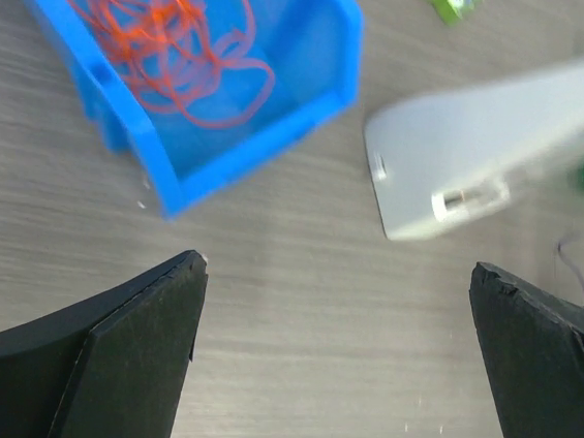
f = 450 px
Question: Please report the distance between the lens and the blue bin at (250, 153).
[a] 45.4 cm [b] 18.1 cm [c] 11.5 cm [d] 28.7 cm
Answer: d

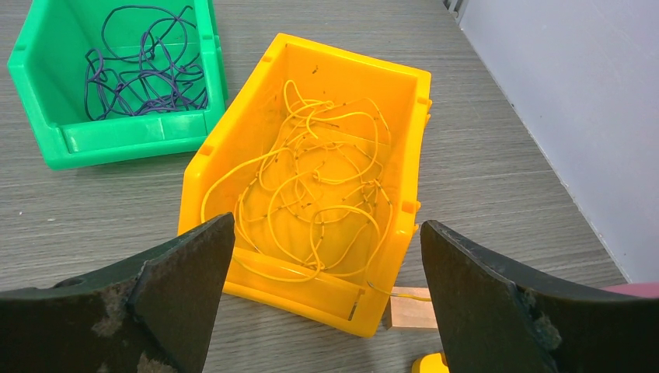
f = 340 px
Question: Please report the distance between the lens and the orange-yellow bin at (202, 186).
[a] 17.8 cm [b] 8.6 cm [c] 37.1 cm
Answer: a

